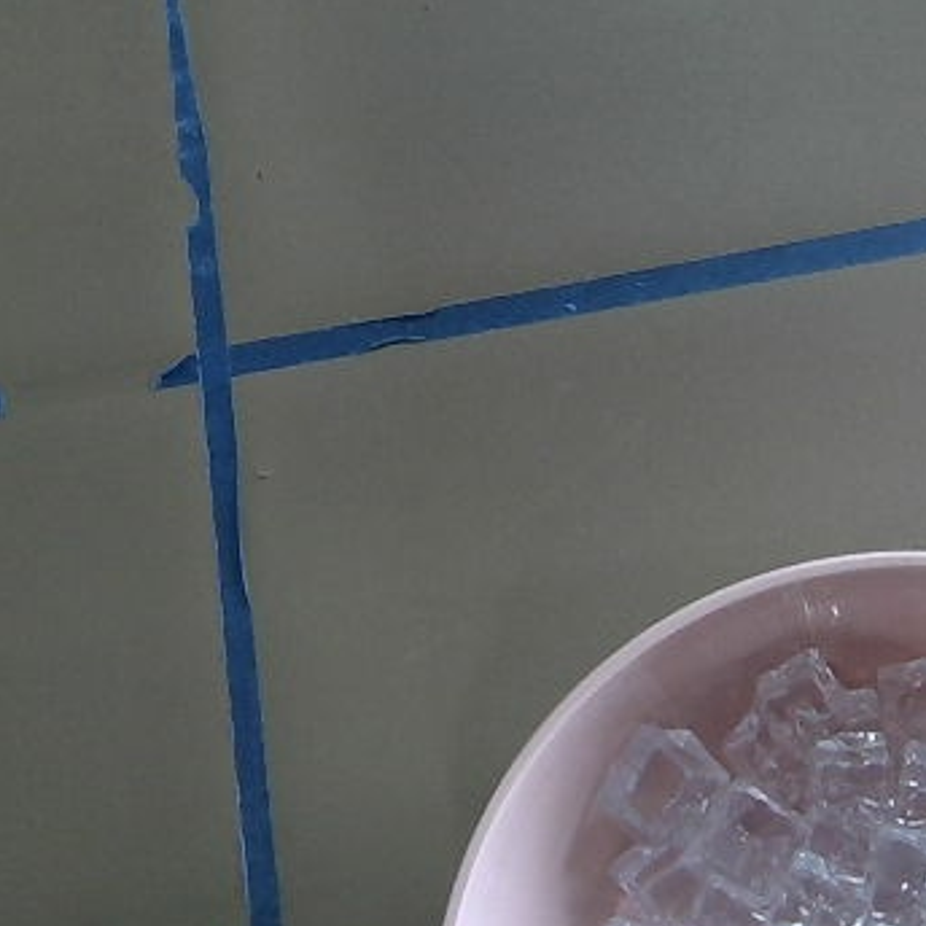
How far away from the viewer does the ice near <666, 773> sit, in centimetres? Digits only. 31.6
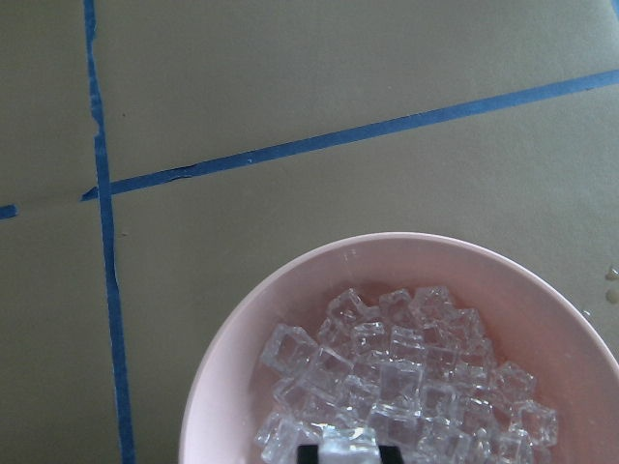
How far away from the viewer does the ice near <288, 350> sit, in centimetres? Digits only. 26.3
